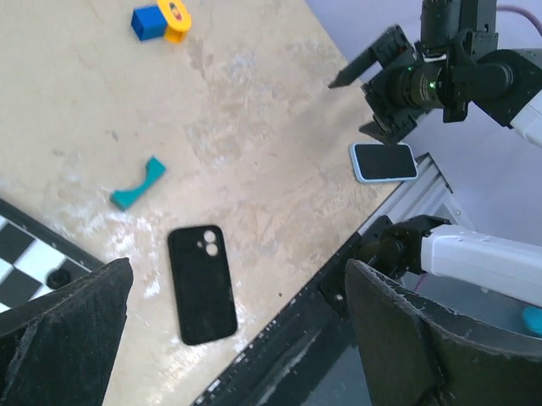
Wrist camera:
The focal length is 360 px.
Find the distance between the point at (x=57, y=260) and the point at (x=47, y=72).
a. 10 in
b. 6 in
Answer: a
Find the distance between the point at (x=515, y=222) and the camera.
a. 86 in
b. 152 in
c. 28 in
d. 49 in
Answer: c
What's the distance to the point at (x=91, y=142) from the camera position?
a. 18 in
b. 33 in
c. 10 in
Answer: a
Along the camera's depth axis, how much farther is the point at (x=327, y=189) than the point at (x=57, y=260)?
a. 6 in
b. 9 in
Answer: b
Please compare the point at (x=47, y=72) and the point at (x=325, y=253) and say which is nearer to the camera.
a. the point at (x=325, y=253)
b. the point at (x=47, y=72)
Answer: b
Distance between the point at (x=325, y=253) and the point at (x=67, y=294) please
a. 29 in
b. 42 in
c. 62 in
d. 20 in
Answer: d
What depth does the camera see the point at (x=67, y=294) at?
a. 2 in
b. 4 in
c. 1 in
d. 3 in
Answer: b
